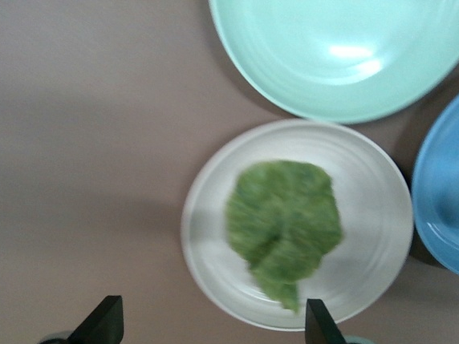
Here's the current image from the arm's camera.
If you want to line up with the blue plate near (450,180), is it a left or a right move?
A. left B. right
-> B
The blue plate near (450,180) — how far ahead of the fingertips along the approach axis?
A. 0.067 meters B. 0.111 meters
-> B
